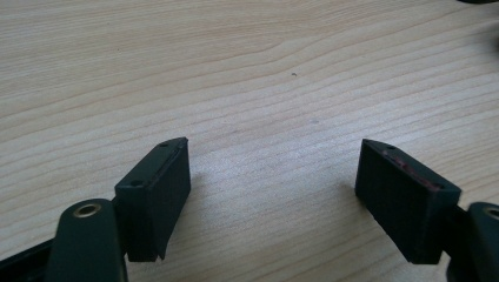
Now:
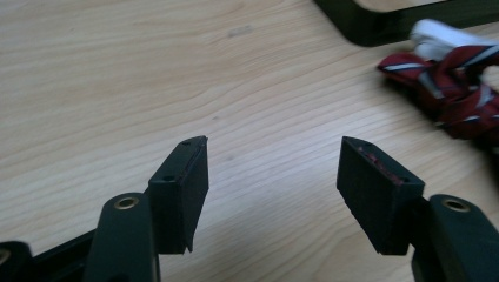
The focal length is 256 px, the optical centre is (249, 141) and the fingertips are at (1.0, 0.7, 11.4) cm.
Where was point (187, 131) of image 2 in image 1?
[261, 86]
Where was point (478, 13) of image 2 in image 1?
out of view
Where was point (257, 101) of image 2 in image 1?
[342, 58]
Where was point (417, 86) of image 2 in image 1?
out of view
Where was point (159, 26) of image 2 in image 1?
out of view
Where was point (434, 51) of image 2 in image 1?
out of view
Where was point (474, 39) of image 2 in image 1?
out of view
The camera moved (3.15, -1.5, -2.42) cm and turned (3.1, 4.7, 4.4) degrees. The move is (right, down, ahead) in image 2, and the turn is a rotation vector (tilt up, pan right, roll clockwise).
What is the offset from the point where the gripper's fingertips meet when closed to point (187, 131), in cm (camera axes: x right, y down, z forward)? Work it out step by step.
In image 1: (261, 86)
Lens distortion: small
Corrected for the turn = (261, 86) rotated by (-3.1, -4.7, -4.4) degrees = (236, 100)
Shift in x = 236 - 187 = 49 px
Pixels from centre = 236 - 249 = -13 px
Depth = (focal length * move right - pixels from centre * move ahead) / shift = (256 * 3.15 - (-13) * (-2.42)) / 49 = (806.4 - 31.46) / 49 = 774.94 / 49 = 15.8 cm
Right of the camera = (x - centre x) * depth / focal length = (187 - 249) * 15.8 / 256 = -3.8 cm
Down from the camera = (y - centre y) * depth / focal length = (131 - 141) * 15.8 / 256 = -0.6 cm
From the fingertips = (right, down, depth) - fingertips = (-3.8, -0.6, 15.8) - (1.0, 0.7, 11.4) = (-4.8, -1.3, 4.4) cm
Between the fingers? no
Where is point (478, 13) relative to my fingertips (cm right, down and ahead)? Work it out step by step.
In image 1: out of view, so can't triangulate
Depth ≈ 21.7 cm
Right of the camera = (x - centre x) * depth / focal length = (478 - 249) * 21.7 / 256 = 19.4 cm
Down from the camera = (y - centre y) * depth / focal length = (13 - 141) * 21.7 / 256 = -10.8 cm
From the fingertips = (right, down, depth) - fingertips = (19.4, -10.8, 21.7) - (1.0, 0.7, 11.4) = (18.4, -11.5, 10.3) cm
Between the fingers? no
